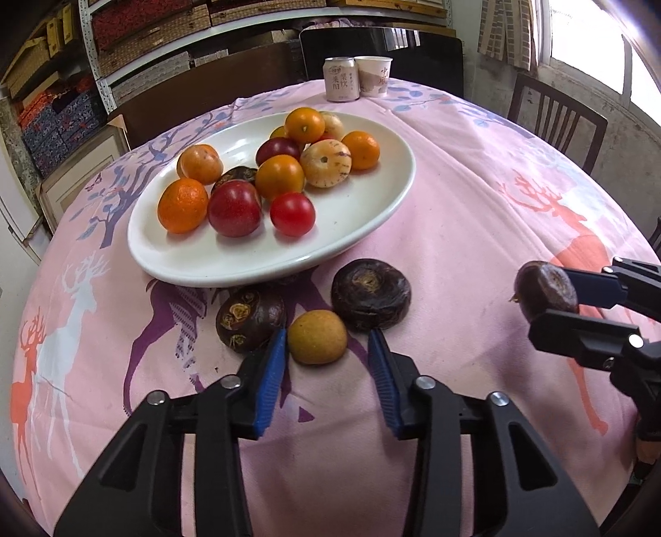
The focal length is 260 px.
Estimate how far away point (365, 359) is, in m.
0.124
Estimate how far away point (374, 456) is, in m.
0.092
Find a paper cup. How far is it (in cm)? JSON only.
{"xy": [374, 74], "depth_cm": 36.2}
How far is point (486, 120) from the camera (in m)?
0.298
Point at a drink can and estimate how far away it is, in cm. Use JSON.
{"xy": [340, 78], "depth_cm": 36.1}
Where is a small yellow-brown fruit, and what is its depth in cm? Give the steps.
Location: (317, 337)
Edges: (288, 337), (347, 337)
Size in pixels = 347 − 288 = 59 px
Physical size ≈ 2.8 cm
Distance = focal length × physical size ÷ size in pixels = 260 × 2.8 ÷ 59 = 12.3 cm
